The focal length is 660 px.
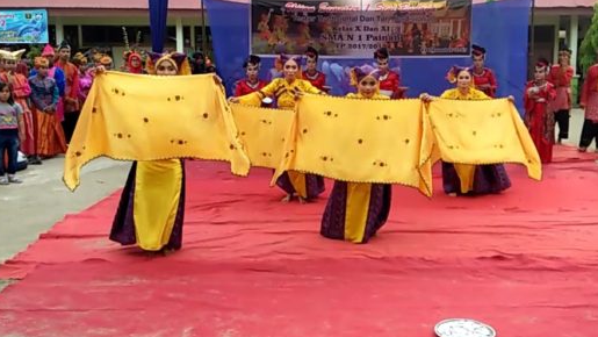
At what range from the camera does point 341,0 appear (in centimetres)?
948

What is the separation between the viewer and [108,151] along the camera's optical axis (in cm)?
408

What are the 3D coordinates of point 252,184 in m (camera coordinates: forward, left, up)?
(6.91, 0.48, -0.16)

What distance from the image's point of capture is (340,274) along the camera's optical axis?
152 inches

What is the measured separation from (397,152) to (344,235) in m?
0.68

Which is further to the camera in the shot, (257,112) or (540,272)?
(257,112)

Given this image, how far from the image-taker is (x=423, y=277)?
381 centimetres

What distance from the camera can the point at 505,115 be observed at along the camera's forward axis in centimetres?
577

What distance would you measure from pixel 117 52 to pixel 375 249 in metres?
13.4

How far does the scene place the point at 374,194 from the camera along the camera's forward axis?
4.54m

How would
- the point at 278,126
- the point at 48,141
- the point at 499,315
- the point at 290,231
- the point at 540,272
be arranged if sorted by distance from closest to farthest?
the point at 499,315 → the point at 540,272 → the point at 290,231 → the point at 278,126 → the point at 48,141

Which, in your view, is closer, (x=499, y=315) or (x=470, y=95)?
(x=499, y=315)

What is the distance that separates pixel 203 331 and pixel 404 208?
288 centimetres

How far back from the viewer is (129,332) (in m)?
3.11

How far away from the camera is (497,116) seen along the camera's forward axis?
18.9 feet

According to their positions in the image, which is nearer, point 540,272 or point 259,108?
point 540,272

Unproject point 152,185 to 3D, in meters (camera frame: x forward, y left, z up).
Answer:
(4.22, 0.92, -0.10)

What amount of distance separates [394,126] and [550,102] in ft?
14.3

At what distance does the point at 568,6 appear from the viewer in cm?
1449

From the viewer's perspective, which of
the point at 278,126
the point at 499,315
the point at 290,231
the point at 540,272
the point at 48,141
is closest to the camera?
the point at 499,315

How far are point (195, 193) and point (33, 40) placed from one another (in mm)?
8543

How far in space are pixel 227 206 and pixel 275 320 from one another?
2682mm

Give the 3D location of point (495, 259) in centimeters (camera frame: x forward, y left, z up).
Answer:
(410, -123, -57)
